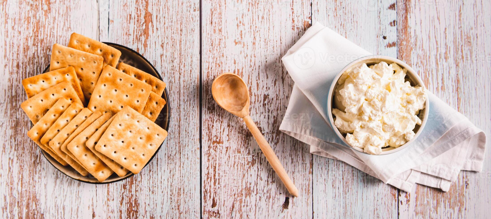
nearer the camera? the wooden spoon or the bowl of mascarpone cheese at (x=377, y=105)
bowl of mascarpone cheese
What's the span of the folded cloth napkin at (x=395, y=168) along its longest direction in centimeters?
29.4
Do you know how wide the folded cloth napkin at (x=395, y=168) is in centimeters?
15.8
